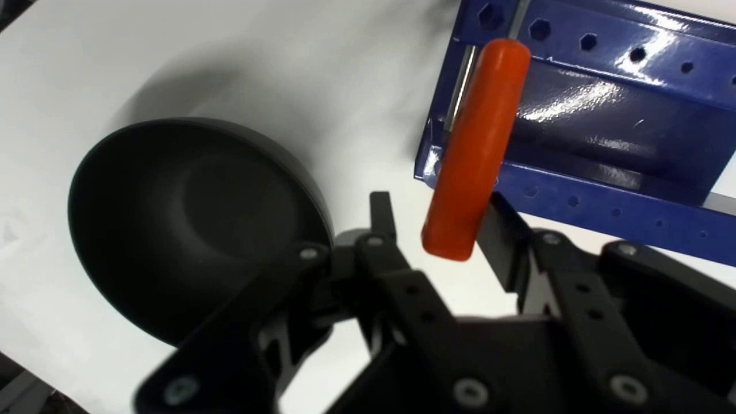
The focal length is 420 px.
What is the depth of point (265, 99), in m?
0.332
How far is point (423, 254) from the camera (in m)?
0.366
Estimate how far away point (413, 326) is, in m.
0.083
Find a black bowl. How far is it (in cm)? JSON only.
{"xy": [137, 190], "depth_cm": 33.1}
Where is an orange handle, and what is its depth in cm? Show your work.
Position in the image: (476, 150)
Opposite edges: (442, 257), (510, 39)
Span in pixels = √((510 − 442)² + (257 − 39)²) = 228 px
Physical span ≈ 8.6 cm
Depth = focal length × physical span ÷ span in pixels = 420 × 8.6 ÷ 228 = 15.8 cm
